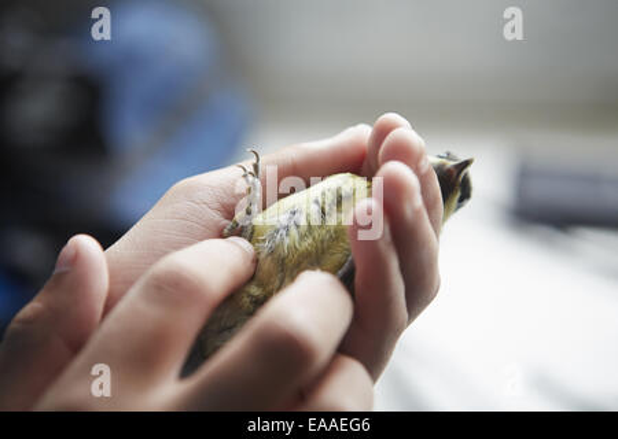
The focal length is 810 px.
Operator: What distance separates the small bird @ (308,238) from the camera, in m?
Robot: Approx. 0.207 m.
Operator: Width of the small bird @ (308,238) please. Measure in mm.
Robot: Approx. 45 mm.
